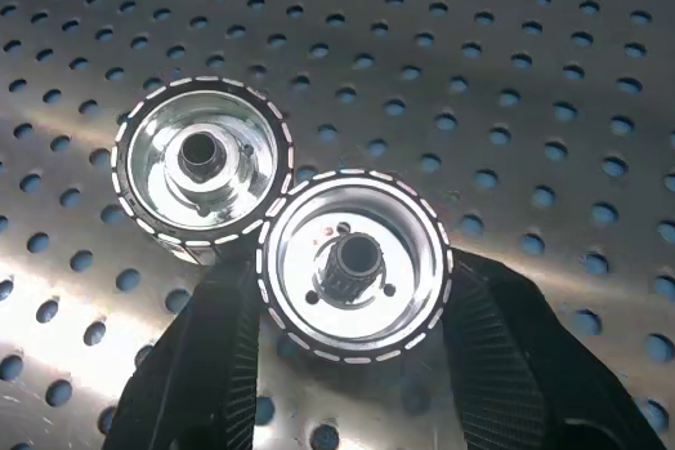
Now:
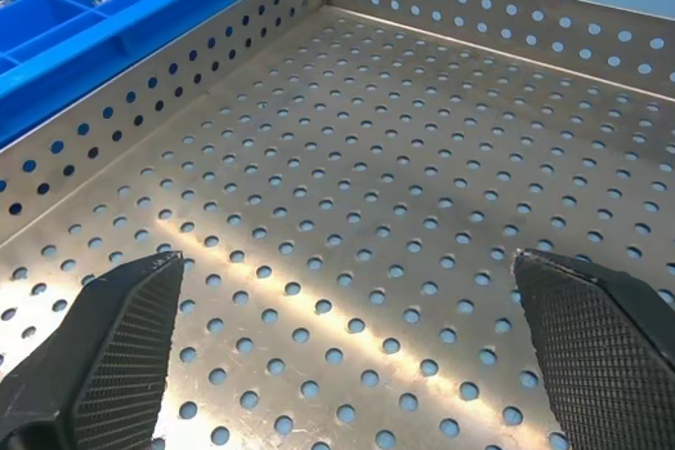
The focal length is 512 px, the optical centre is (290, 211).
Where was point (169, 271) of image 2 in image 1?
on the gripper
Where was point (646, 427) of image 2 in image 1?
on the gripper
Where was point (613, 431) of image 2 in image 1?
on the gripper
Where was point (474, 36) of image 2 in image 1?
out of view
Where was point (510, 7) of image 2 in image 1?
out of view
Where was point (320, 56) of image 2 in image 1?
out of view
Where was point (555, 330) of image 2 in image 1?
on the gripper
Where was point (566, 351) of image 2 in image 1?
on the gripper
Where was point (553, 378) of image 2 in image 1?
on the gripper
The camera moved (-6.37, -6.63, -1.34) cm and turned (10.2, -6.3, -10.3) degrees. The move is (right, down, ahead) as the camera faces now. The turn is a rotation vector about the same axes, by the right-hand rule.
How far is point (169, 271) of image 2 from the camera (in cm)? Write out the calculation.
Same point in image 1: it moves with the camera, so can't triangulate
Depth by eye ~ 9.0 cm
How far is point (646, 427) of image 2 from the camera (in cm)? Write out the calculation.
Same point in image 1: it moves with the camera, so can't triangulate
Depth by eye ~ 6.5 cm
